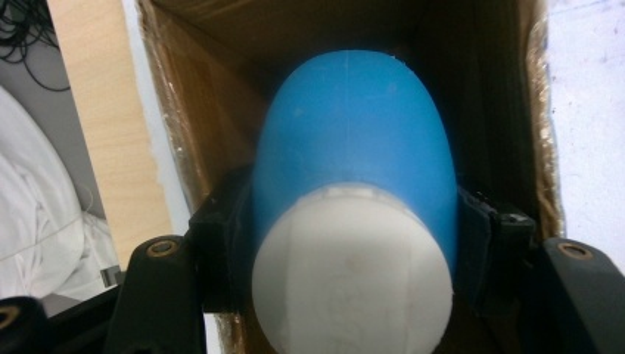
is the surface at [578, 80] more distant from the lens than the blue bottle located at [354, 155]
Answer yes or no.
Yes.
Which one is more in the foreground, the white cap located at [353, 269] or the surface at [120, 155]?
The white cap located at [353, 269].
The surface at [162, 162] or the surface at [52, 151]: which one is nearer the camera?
The surface at [162, 162].
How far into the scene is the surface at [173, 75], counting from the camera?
Approx. 93 mm.
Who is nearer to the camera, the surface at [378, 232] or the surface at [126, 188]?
The surface at [378, 232].
